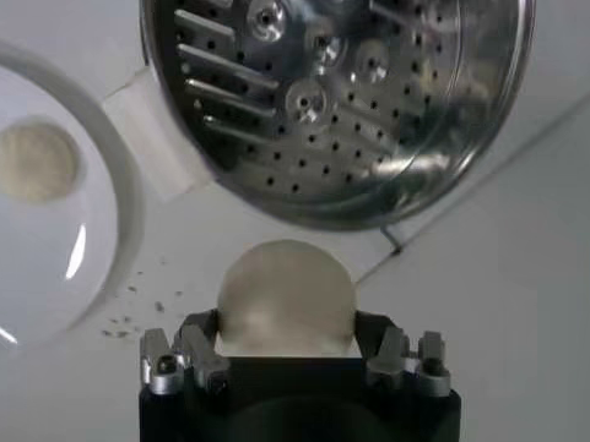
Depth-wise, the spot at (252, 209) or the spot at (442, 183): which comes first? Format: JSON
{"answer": "spot at (442, 183)"}
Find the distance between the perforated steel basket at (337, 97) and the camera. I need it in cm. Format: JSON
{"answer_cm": 36.4}
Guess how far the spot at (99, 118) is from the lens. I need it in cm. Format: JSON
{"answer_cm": 43.0}
